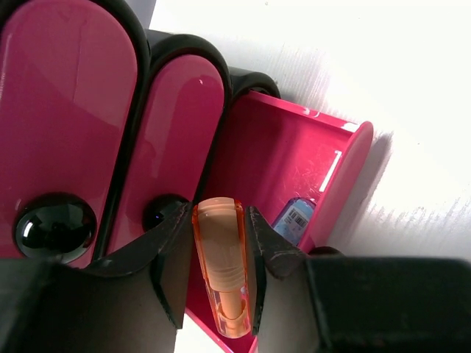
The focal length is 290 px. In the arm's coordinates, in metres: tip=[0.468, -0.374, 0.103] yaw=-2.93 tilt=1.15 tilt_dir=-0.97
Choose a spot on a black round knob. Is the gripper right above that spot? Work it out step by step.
Black round knob: pixel (56, 224)
Going straight down, the gripper lands at: (219, 211)
Offset right in the picture ≈ -0.023 m
Offset up in the picture ≈ -0.005 m
Picture right, in the arm's axes = (cos(yaw), sin(yaw)) = (cos(-2.93), sin(-2.93)) = (-0.978, -0.210)
Picture up, in the arm's axes = (-sin(yaw), cos(yaw)) = (0.210, -0.978)
Move = offset right × picture right + offset up × picture up = -0.023 × (-0.978, -0.210) + (-0.005) × (0.210, -0.978) = (0.021, 0.010) m
New position = tip + move = (0.468, -0.374) + (0.021, 0.010) = (0.489, -0.364) m
Length of the move = √(0.021² + 0.010²) = 0.023 m
Lined up (within 0.02 m)? 0.023 ≥ 0.02, so no
